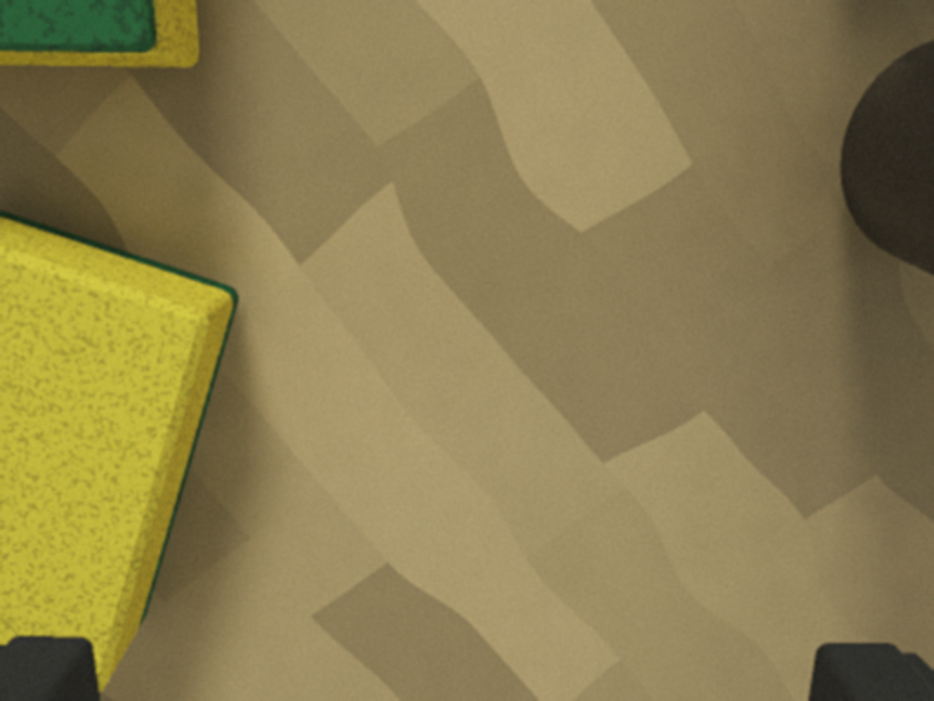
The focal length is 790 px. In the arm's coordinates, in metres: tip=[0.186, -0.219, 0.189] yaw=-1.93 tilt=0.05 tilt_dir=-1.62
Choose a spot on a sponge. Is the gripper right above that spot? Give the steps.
Sponge: pixel (95, 428)
Going straight down, the gripper lands at: (436, 380)
Gap right in the picture ≈ -0.074 m
Gap up in the picture ≈ -0.001 m
Picture right, in the arm's axes = (cos(yaw), sin(yaw)) = (cos(-1.93), sin(-1.93)) = (-0.352, -0.936)
Picture up, in the arm's axes = (-sin(yaw), cos(yaw)) = (0.936, -0.352)
Move = gap right * picture right + gap up * picture up = -0.074 * (-0.352, -0.936) + (-0.001) * (0.936, -0.352) = (0.025, 0.070) m
New position = tip + move = (0.186, -0.219) + (0.025, 0.070) = (0.211, -0.149) m
Distance to move = sqrt(0.025^2 + 0.070^2) = 0.074 m
Lined up (within 0.02 m)? 0.074 >= 0.02, so no
